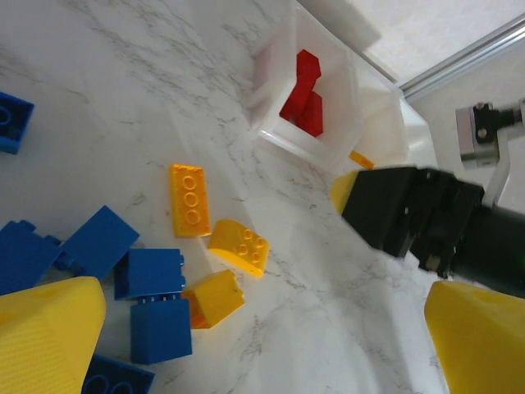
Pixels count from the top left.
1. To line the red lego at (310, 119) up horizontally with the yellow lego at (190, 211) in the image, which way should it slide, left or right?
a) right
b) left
b) left
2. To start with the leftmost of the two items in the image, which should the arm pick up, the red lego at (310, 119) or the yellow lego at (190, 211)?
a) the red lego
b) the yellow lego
b) the yellow lego
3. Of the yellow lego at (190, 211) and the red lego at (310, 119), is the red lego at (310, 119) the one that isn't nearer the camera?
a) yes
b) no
a) yes
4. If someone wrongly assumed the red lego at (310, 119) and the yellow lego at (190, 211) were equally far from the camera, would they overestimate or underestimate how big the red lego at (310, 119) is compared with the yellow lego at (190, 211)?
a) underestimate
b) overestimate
a) underestimate
